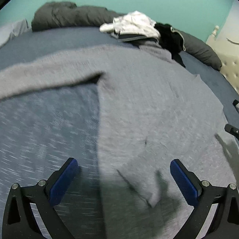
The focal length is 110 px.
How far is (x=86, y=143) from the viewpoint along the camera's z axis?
0.473 feet

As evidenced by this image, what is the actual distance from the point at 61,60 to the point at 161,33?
48.5 cm

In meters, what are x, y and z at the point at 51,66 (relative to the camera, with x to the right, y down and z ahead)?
(-0.156, -0.124, 0.205)

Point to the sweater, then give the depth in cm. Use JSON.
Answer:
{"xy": [151, 110], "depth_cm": 20.7}

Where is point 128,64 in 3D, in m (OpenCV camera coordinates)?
(0.024, -0.151, 0.282)

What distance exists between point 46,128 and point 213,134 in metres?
0.362

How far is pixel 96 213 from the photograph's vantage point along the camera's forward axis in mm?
92

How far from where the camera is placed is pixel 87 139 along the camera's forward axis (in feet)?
0.483

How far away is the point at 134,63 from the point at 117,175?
0.962ft

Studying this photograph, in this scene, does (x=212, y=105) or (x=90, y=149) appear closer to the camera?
(x=90, y=149)

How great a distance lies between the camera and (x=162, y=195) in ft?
0.392

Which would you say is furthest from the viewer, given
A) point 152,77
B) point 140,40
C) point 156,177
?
point 140,40

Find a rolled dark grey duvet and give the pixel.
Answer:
(67, 16)

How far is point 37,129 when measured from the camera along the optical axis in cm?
13.2

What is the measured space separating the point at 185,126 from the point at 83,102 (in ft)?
0.669

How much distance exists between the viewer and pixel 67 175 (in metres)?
0.083

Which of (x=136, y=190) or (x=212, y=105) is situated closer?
(x=136, y=190)

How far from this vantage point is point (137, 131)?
0.566 feet

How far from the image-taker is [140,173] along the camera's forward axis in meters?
0.134
